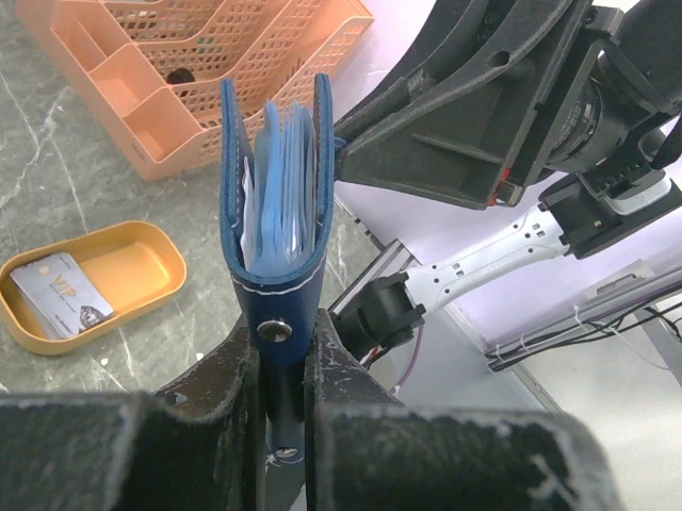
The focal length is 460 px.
(1) How far from the orange oval tray @ x=149, y=261 is the spot at pixel x=656, y=148? Use m.
Solution: 0.512
(2) does the spot at pixel x=632, y=292 sit closer to the lens than the spot at pixel x=162, y=235 does
(yes/no)
Solution: no
(3) The orange oval tray @ x=149, y=261: more than 0.41 m from the lens or not? (yes/no)
Solution: yes
(4) Depth of the spot at pixel x=656, y=148 from the viewer? Use m.
Solution: 0.320
(5) How far away from the viewer does the spot at pixel x=225, y=28 sit? Use m.
Solution: 0.736
(6) Along the viewing direction, how far away is the spot at pixel x=394, y=157? Use m.
Solution: 0.192
